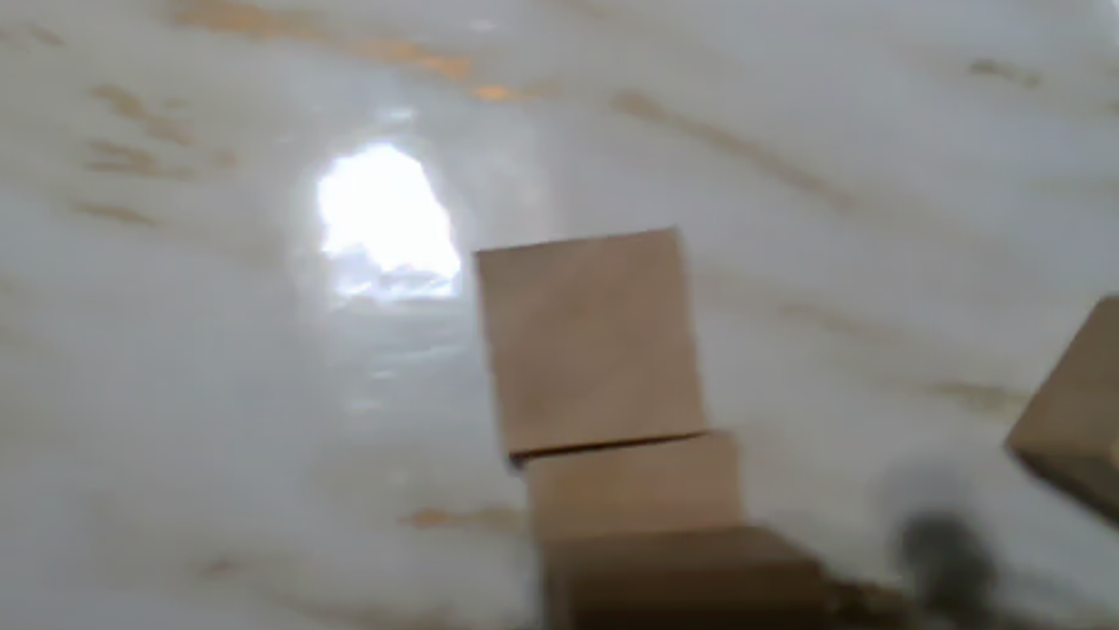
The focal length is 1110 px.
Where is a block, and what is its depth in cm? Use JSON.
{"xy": [584, 301], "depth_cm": 31.0}
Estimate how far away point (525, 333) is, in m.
0.311
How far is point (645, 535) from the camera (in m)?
0.308
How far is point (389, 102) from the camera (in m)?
0.370
